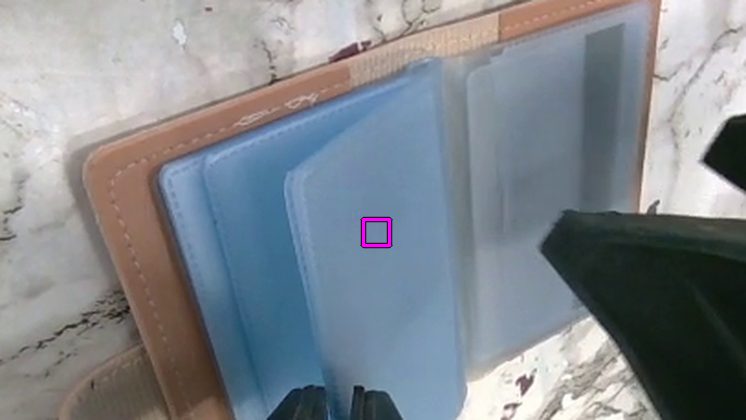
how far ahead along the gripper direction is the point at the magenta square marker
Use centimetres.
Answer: 3.0
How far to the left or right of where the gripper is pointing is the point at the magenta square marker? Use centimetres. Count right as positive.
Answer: 0.8
